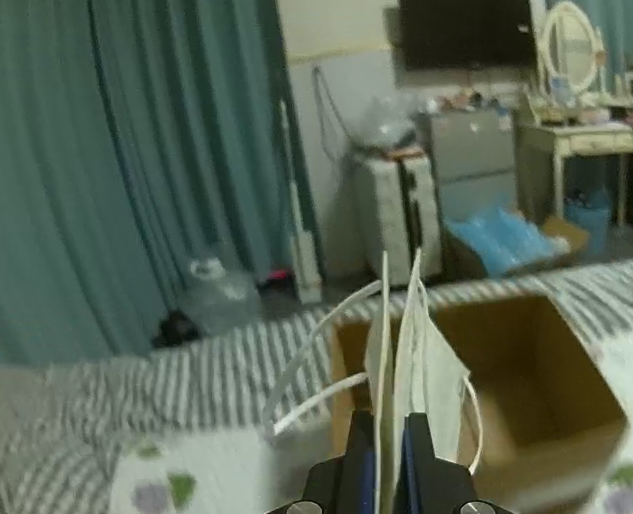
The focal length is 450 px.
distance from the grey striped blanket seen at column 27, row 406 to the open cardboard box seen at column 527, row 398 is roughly 0.72 metres
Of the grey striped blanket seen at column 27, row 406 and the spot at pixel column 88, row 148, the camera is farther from the spot at pixel column 88, row 148.
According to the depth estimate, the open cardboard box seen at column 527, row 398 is 0.41 metres from the camera.
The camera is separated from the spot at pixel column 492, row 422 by 0.40 metres.
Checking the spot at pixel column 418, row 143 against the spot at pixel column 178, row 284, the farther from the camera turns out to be the spot at pixel column 178, row 284.
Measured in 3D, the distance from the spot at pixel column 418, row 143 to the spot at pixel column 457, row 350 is 1.59 metres.
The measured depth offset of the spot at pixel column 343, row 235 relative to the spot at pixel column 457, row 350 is 1.90 metres.
